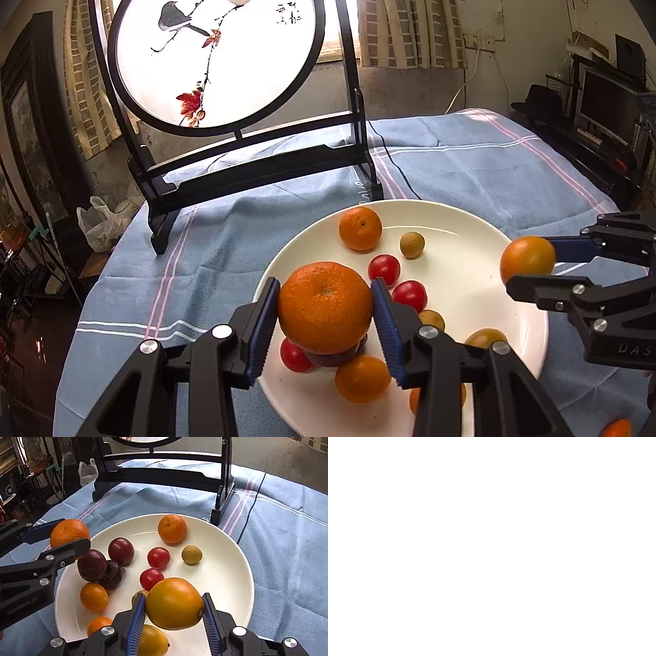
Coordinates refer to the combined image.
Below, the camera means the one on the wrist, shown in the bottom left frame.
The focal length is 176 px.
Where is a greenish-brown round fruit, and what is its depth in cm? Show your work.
Position in the image: (192, 554)
Endpoints: (184, 547), (199, 562)
Apparent size = √((199 − 184)² + (562 − 547)²) = 21 px
True size ≈ 2.8 cm
Depth = focal length × true size / apparent size = 176 × 2.8 / 21 = 23.5 cm
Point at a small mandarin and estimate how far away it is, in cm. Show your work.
Position in the image: (172, 529)
Endpoints: (172, 514), (172, 545)
Apparent size = 545 − 514 = 31 px
True size ≈ 4.8 cm
Depth = focal length × true size / apparent size = 176 × 4.8 / 31 = 27.3 cm
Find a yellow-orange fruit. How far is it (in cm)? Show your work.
Position in the image: (174, 607)
Endpoints: (145, 604), (204, 604)
Apparent size = 204 − 145 = 59 px
True size ≈ 3.7 cm
Depth = focal length × true size / apparent size = 176 × 3.7 / 59 = 11.0 cm
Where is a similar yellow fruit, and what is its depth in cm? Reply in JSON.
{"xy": [151, 643], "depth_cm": 14.6}
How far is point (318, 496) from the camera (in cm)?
35.8
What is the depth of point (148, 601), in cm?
10.9
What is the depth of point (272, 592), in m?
0.206
